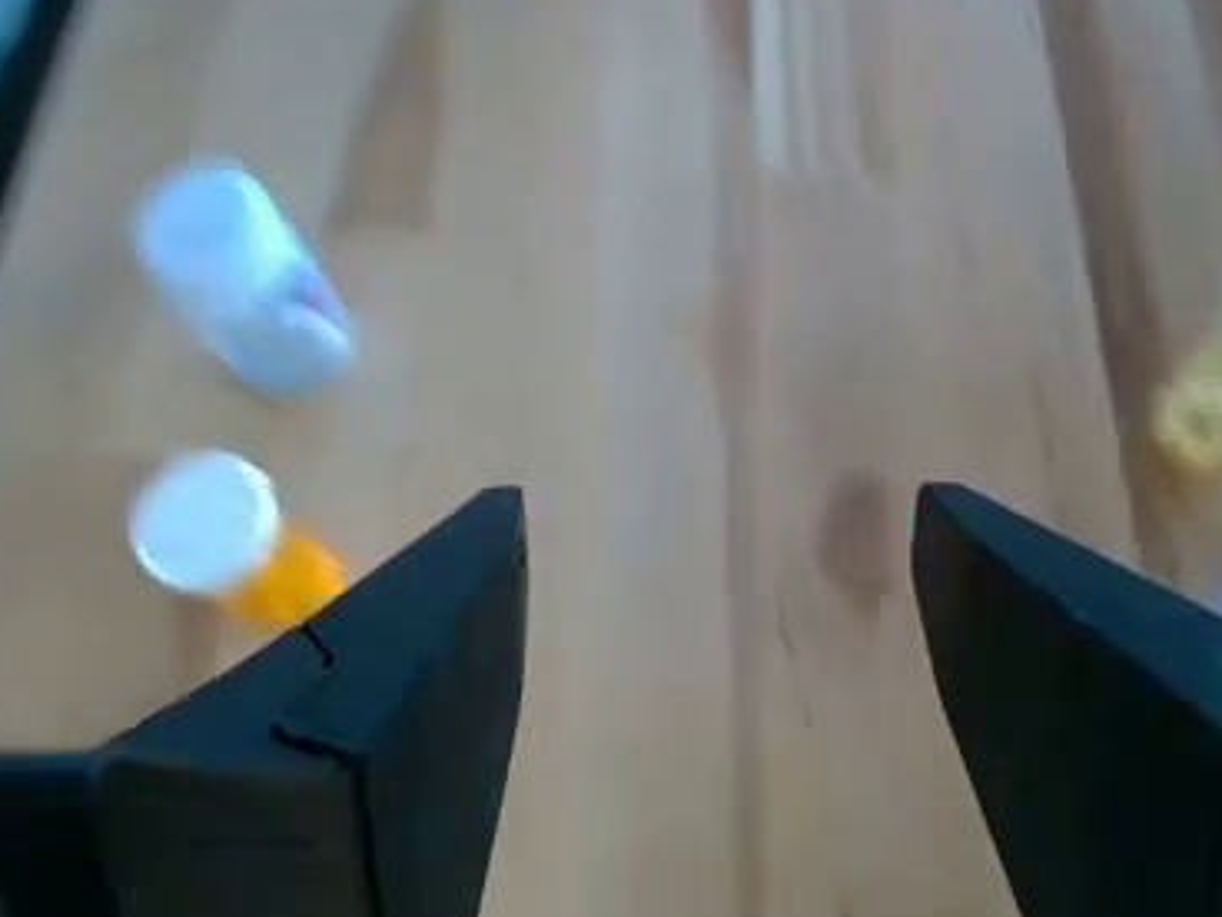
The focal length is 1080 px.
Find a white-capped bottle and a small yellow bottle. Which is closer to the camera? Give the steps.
White-capped bottle: pixel (227, 257), depth ≈ 24.2 cm
Small yellow bottle: pixel (234, 556), depth ≈ 20.6 cm
Depths: 20.6 < 24.2
Answer: small yellow bottle
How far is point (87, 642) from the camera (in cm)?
26.1
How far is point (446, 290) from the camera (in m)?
0.30
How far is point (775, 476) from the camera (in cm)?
26.8
